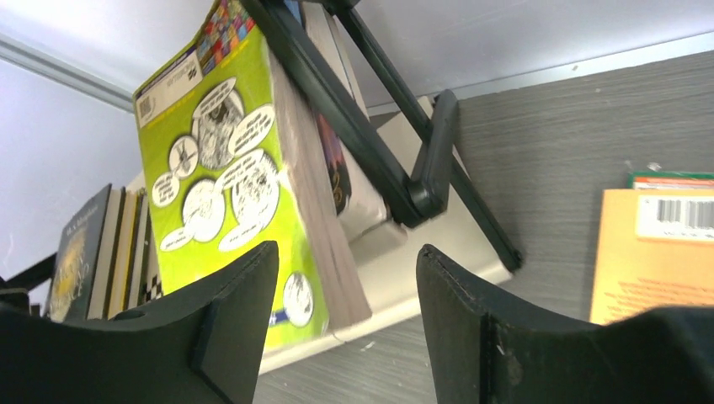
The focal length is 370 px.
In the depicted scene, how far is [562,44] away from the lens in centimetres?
38.0

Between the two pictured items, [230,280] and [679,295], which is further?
[679,295]

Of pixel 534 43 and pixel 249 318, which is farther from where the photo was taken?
pixel 534 43

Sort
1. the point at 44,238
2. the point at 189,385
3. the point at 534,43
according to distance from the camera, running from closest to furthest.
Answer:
the point at 189,385 → the point at 534,43 → the point at 44,238

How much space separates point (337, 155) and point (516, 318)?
140 millimetres

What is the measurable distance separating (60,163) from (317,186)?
667 mm

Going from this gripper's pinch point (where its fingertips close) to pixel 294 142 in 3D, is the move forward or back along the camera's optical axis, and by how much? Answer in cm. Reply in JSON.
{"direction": "forward", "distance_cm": 3.2}

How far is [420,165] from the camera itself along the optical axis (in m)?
0.225

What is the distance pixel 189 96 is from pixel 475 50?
1.066 ft

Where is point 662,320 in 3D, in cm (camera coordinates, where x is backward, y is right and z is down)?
(-3.6, 3.1, 1.1)

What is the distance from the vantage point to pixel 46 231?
61.5 centimetres

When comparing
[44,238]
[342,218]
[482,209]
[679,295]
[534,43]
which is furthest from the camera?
[44,238]

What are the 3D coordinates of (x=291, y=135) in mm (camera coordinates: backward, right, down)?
(-182, -30, -35)

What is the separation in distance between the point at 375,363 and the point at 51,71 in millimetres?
702

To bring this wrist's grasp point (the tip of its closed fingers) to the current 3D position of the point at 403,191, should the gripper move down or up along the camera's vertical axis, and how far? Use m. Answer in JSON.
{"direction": "up", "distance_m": 0.026}

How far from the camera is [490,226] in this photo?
0.350 m

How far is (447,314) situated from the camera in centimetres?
10.1

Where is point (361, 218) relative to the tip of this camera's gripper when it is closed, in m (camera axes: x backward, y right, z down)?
(-0.045, 0.008, -0.012)

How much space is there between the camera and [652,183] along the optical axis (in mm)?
296

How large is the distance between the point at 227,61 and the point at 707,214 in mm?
342

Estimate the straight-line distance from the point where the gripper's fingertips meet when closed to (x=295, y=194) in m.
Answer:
0.041

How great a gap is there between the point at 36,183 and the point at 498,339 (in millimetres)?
777

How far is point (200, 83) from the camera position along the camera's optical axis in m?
0.230

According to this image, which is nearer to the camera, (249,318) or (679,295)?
(249,318)

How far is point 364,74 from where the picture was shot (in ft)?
1.664

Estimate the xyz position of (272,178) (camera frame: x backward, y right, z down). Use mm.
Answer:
(-182, -40, -14)

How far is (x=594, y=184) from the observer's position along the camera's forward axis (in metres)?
0.347
